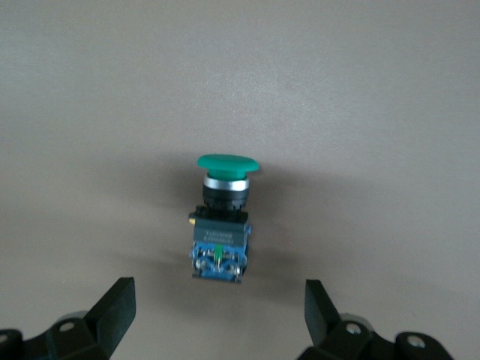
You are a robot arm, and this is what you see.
Q: How much approach distance remains between the fingertips and the green cap at pixel (227,168)? Use a full sentence.
A: The gripper's remaining advance to be level with the green cap at pixel (227,168) is 13 mm.
Q: Sideways move to line up with the green cap at pixel (227,168), please. Use a full sentence.
A: In the left-right direction, the green cap at pixel (227,168) is displaced from the claw by 3 mm to the right.
